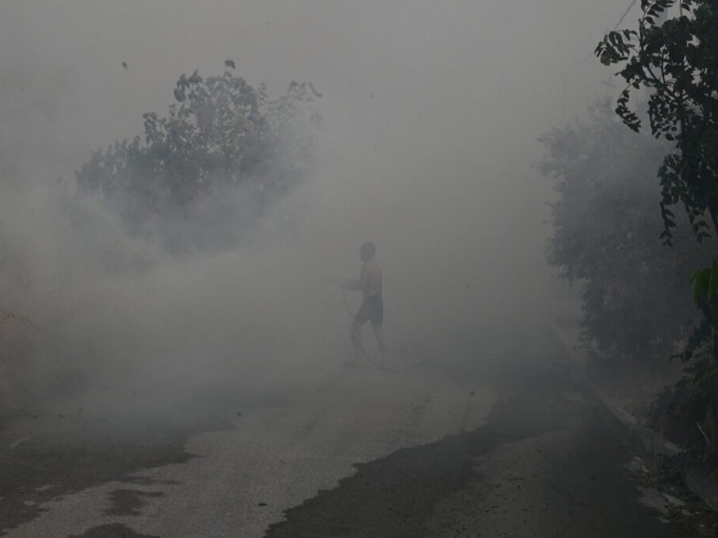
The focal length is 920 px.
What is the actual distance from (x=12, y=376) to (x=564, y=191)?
314 inches

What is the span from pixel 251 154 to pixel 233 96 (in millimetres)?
1096

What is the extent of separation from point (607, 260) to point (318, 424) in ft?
17.3

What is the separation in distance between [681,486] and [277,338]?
10.8 metres

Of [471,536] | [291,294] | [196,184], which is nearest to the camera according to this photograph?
[471,536]

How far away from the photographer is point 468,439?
8.52 m

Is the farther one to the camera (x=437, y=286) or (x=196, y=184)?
(x=437, y=286)

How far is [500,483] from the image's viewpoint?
22.1 ft

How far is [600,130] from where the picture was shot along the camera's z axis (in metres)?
13.3

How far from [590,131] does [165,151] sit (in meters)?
7.45

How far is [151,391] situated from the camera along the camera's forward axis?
11.0m

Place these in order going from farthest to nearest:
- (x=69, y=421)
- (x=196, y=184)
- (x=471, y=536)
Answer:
(x=196, y=184) → (x=69, y=421) → (x=471, y=536)

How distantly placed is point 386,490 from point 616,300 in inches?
268

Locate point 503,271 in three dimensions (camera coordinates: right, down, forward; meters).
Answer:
(5.81, 0.10, 36.91)

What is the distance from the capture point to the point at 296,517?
5683 mm

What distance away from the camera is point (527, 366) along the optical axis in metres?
14.9

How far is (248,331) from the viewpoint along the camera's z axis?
16.2 meters

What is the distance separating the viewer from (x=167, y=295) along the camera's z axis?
14.5 metres

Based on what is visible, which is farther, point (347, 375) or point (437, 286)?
point (437, 286)

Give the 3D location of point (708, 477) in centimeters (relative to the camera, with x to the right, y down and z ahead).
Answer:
(251, 150, 656)

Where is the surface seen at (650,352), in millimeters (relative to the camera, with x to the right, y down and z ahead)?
(3843, 1101, 12042)

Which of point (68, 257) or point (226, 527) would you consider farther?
point (68, 257)

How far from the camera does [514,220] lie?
35.4 metres
